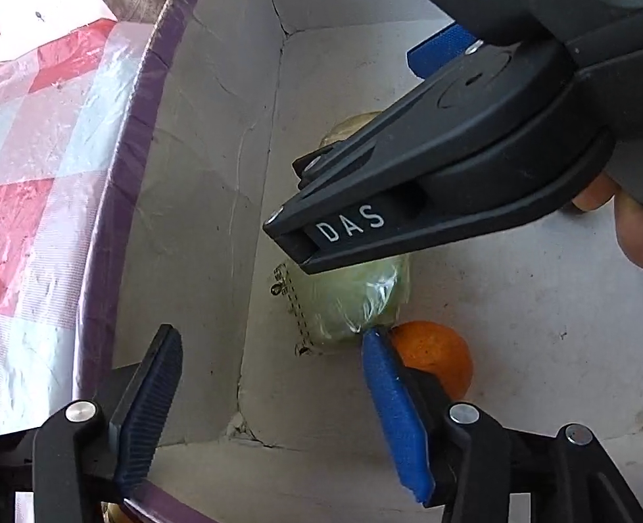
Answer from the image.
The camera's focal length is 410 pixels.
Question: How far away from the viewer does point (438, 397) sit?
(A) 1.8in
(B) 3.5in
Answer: B

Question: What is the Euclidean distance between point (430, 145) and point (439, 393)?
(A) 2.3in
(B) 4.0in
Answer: A

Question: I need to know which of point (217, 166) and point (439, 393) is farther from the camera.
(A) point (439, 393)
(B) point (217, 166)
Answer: B

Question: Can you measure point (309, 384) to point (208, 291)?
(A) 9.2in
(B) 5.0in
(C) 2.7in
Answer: C

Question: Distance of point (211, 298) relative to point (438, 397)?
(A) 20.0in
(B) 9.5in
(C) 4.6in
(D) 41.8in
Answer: C

